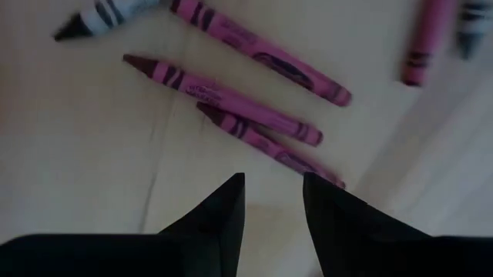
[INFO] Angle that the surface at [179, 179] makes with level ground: 0 deg
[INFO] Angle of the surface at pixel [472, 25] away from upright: 34 deg
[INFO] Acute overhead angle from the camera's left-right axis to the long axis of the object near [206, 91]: 27 deg
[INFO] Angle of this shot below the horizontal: 61 deg
